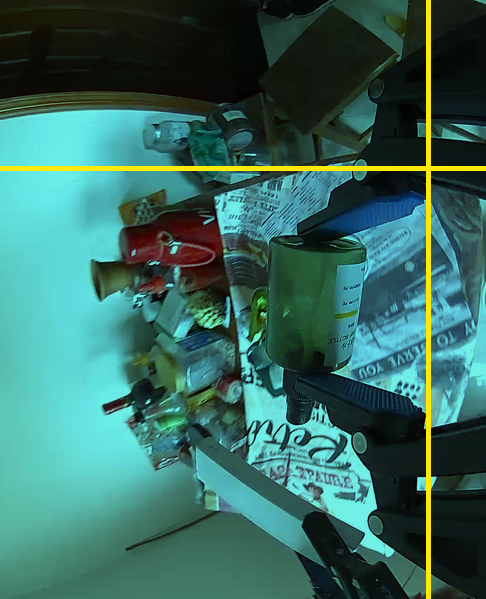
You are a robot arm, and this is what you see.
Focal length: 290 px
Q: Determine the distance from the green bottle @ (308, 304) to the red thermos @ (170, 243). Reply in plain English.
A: The distance separating the green bottle @ (308, 304) and the red thermos @ (170, 243) is roughly 38.2 cm.
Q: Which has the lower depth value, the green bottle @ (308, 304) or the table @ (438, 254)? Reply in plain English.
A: Of the green bottle @ (308, 304) and the table @ (438, 254), the lower depth value goes to the green bottle.
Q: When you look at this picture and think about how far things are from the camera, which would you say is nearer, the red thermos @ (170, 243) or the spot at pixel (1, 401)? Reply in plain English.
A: Comparing the red thermos @ (170, 243) with the spot at pixel (1, 401), the nearer to the camera is the red thermos @ (170, 243).
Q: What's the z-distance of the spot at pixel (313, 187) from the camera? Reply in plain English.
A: The spot at pixel (313, 187) sits 38.8 cm from the camera.
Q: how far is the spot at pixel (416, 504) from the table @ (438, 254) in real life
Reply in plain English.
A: A string stretched from the table @ (438, 254) to the spot at pixel (416, 504) would measure 31.2 cm.
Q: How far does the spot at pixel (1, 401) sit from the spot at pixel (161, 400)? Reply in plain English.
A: The vector from the spot at pixel (161, 400) to the spot at pixel (1, 401) has a length of 44.9 cm.
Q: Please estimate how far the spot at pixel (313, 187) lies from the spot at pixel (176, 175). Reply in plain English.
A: The distance from the spot at pixel (313, 187) to the spot at pixel (176, 175) is 58.6 cm.
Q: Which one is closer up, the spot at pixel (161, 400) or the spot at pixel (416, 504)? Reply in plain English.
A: The spot at pixel (161, 400) and the spot at pixel (416, 504) differ in depth, and the closer of them is the spot at pixel (416, 504).
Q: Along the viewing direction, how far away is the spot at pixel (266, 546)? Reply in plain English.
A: The distance between the lens and the spot at pixel (266, 546) is 81.4 cm.
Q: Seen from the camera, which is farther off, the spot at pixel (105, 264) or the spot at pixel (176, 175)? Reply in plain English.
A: Given the spot at pixel (105, 264) and the spot at pixel (176, 175), the farther one from the lens is the spot at pixel (176, 175).
